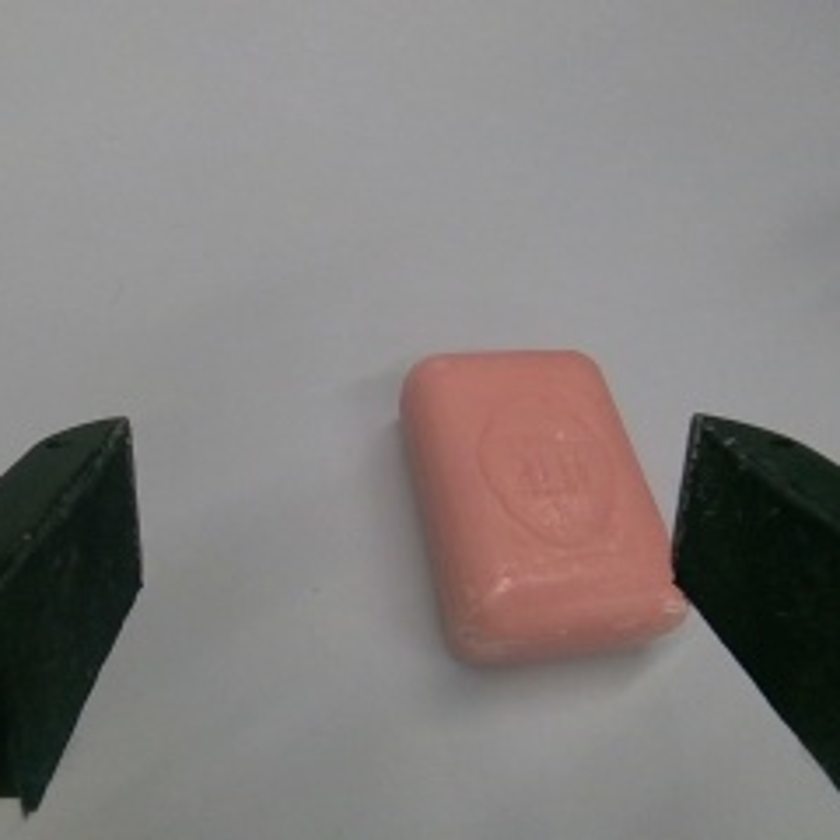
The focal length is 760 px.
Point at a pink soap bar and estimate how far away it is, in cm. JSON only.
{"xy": [547, 537], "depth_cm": 17.2}
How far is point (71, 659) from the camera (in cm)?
7.9
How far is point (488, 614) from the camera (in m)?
0.16
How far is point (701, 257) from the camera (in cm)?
27.2
